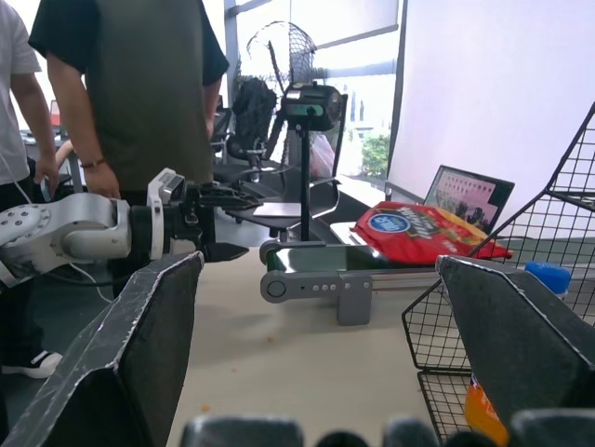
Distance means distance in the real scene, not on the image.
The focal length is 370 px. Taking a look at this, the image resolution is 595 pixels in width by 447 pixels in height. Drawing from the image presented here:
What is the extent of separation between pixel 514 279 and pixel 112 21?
1.090 metres

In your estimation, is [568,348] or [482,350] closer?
[568,348]

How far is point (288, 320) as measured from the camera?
1.564 ft

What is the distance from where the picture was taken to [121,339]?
0.060 metres

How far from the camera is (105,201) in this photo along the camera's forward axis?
0.364 meters

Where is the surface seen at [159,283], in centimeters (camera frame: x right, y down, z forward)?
(-2.7, 1.2, 7.4)

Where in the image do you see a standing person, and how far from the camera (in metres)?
(120, 84), 0.929 metres

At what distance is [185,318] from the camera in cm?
8.8

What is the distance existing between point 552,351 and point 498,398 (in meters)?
0.020

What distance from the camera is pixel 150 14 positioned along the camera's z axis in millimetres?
924

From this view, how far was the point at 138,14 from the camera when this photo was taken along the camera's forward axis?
2.998 ft

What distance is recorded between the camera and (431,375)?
1.219ft

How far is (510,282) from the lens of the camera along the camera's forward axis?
0.245 feet

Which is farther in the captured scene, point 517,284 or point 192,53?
point 192,53

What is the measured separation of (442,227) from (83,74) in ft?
3.035

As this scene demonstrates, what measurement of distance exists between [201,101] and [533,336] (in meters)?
1.084

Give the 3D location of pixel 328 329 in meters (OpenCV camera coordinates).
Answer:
(0.045, 0.130, 0.457)
